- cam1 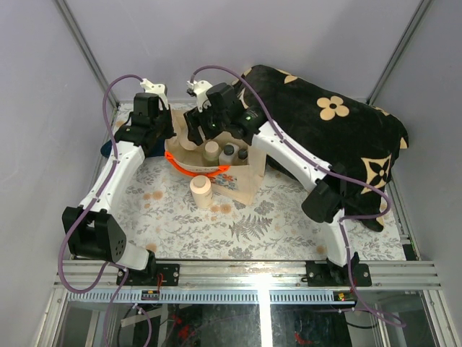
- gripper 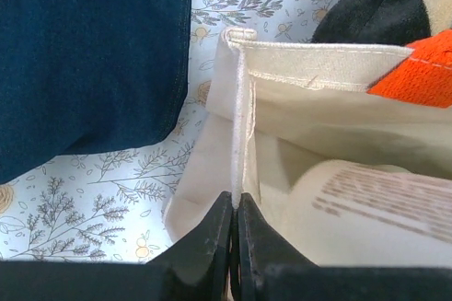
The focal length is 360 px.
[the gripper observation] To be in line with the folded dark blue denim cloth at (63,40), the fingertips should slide 5 inches to the left.
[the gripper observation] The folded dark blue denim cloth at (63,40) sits 11 inches from the camera.
